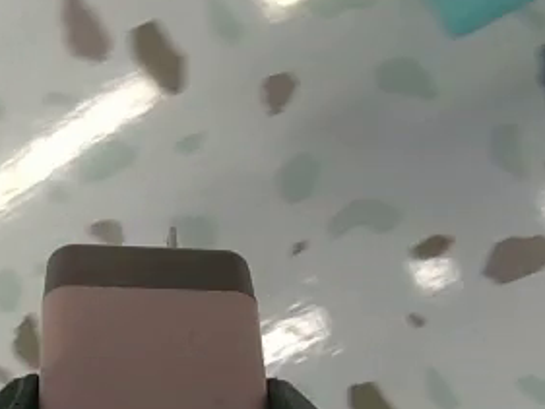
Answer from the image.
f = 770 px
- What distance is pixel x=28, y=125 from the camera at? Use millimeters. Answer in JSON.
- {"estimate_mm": 225}
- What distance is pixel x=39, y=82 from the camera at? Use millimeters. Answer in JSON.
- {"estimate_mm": 220}
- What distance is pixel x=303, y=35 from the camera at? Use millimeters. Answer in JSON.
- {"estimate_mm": 203}
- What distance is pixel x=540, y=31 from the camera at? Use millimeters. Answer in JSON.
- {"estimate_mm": 193}
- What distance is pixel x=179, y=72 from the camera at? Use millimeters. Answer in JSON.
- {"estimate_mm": 212}
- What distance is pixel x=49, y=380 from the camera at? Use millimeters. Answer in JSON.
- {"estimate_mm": 125}
